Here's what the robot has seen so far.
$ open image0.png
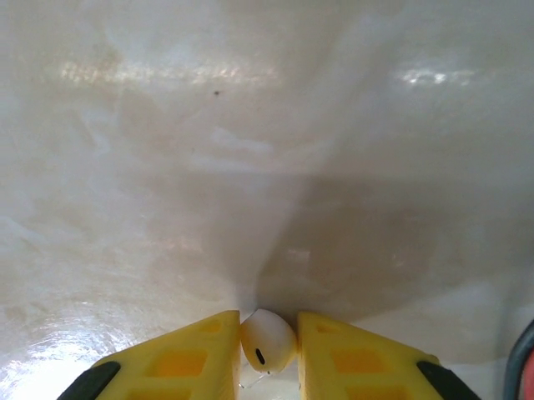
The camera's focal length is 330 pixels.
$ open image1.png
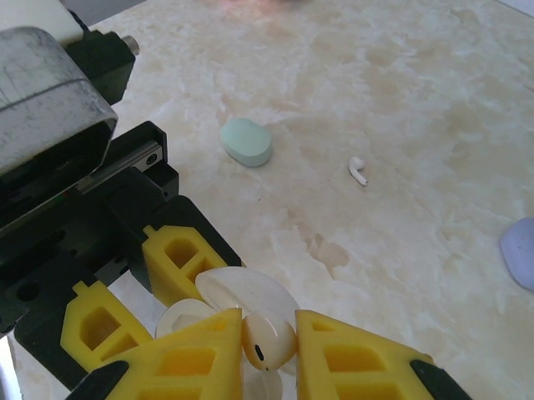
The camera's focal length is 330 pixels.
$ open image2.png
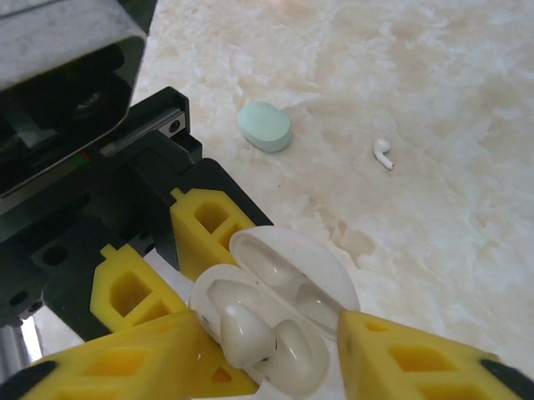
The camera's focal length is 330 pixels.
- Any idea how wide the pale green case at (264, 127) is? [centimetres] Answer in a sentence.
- It measures about 6 centimetres.
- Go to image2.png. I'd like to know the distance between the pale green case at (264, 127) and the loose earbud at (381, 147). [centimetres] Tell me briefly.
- Best guess: 12 centimetres.
